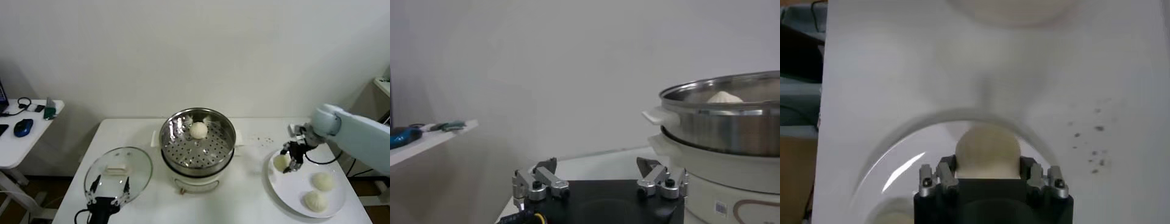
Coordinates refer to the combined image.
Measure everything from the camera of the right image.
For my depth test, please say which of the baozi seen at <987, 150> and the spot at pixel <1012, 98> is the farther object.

the spot at pixel <1012, 98>

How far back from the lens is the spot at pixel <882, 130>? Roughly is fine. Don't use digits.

thirty-one centimetres

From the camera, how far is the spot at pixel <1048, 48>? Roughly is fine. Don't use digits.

thirty-four centimetres

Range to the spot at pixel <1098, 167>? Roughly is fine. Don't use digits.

thirty-three centimetres

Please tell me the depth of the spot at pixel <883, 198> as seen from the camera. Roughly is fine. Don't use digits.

twenty-nine centimetres

